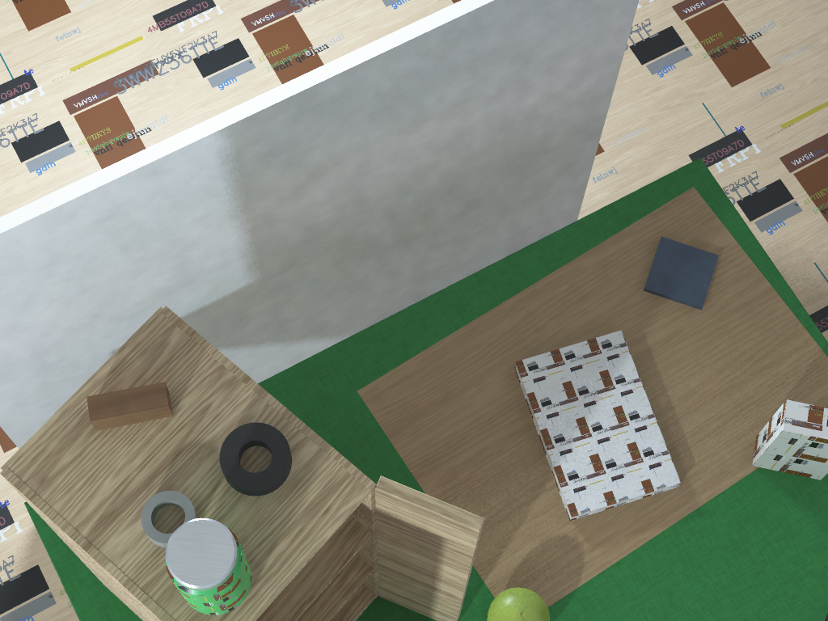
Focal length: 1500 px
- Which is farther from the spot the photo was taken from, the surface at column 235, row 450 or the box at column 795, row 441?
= box at column 795, row 441
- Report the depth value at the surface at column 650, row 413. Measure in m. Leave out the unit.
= 2.05
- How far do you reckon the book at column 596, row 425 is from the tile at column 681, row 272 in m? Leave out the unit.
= 0.27
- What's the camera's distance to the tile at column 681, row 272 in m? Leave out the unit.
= 2.14
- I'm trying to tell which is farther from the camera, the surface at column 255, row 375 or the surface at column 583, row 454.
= surface at column 255, row 375
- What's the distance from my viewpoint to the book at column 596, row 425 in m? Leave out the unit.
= 2.04
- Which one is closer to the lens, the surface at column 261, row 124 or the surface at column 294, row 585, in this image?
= surface at column 294, row 585
